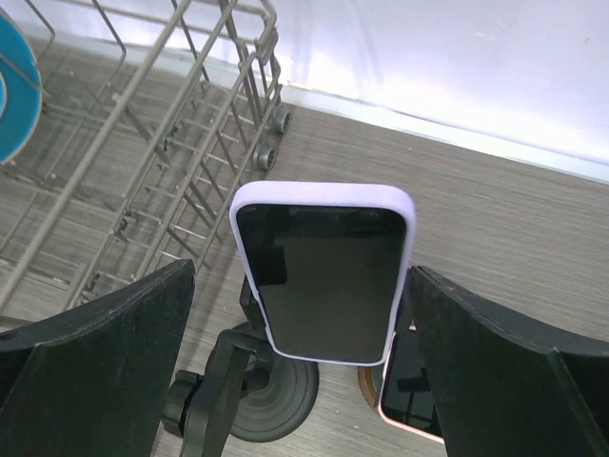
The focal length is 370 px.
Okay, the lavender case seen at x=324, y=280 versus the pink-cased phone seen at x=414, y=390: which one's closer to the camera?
Weighing the lavender case seen at x=324, y=280 against the pink-cased phone seen at x=414, y=390 for camera distance, the nearer is the lavender case.
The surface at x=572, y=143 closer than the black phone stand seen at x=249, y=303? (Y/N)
N
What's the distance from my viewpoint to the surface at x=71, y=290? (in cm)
The distance between the lens and the surface at x=71, y=290 is 39.4 centimetres.
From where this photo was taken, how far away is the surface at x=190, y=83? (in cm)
Relative to the camera, the surface at x=190, y=83 sits at a depth of 24.4 centimetres.
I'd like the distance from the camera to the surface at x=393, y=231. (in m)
In this image, the depth of the surface at x=393, y=231 is roughly 0.145 metres.
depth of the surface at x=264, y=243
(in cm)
The z-distance from the camera to the surface at x=264, y=243 is 16.1 centimetres.
